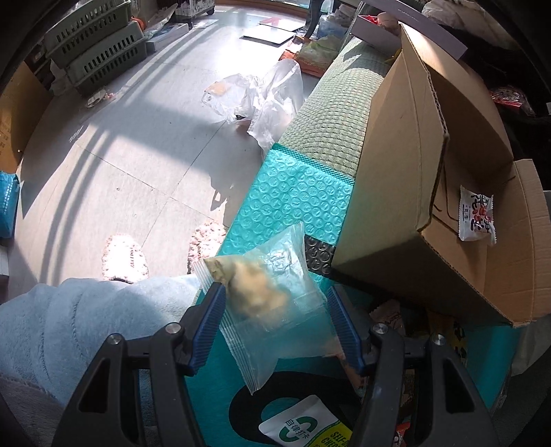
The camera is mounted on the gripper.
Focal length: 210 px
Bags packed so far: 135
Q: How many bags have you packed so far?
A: 135 bags.
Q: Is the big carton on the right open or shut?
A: It is open at the top, so its inside can be seen.
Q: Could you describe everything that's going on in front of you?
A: Your two dark gripper fingers are around a clear plastic bag with something pale brown in it, above a turquoise textured surface. A cardboard box stands to the right, and someone's light blue clothing is on the left. Beyond them is a sunlit pale floor with a pair of patterned slippers, crumpled plastic bags and dark crates.
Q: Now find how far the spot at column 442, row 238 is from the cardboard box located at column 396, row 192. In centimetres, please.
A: The vector from the cardboard box located at column 396, row 192 to the spot at column 442, row 238 has a length of 14.1 centimetres.
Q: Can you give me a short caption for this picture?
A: A gripper reaches toward a clear plastic bag on a cluttered surface beside a carton.
